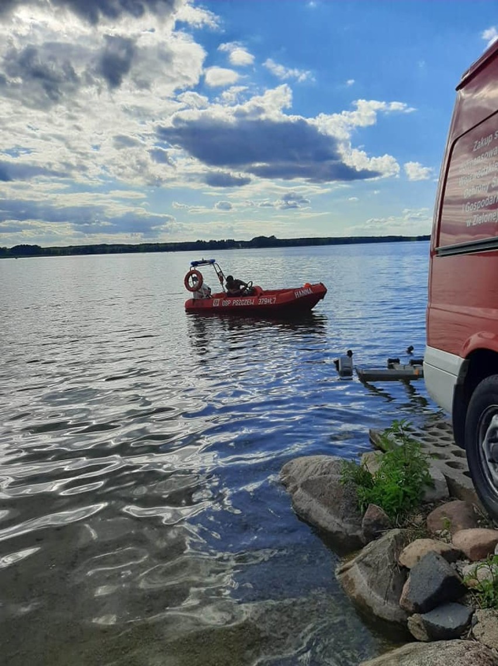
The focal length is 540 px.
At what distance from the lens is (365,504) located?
473cm

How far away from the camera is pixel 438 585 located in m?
3.31

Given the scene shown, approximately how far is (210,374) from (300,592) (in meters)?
8.24

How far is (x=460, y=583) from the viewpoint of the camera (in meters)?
3.33

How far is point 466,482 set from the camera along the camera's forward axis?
15.8 feet

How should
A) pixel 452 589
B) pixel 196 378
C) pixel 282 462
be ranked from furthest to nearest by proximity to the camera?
pixel 196 378 > pixel 282 462 > pixel 452 589

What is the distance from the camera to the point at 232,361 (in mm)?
13523

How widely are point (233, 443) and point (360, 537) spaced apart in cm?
303

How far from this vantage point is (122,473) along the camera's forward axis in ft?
20.9

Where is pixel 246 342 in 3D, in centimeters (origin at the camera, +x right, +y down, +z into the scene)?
(-8, 30, 1634)

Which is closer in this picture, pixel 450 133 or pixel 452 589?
pixel 452 589

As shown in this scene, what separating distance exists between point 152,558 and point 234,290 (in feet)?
62.7

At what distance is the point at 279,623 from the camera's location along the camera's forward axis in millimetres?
3568

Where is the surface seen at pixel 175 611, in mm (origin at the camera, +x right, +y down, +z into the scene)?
(-510, 1924, 3730)

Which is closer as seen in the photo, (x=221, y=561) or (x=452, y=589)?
(x=452, y=589)

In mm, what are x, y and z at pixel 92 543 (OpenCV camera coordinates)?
(-1384, 1862, 4785)

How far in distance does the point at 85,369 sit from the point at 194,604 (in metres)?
9.53

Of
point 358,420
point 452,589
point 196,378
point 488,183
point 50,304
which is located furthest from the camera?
point 50,304

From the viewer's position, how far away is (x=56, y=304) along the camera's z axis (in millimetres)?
31266

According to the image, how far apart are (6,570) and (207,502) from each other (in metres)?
1.94

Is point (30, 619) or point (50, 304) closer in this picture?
point (30, 619)

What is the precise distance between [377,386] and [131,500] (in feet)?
19.4

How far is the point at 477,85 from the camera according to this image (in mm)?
4207
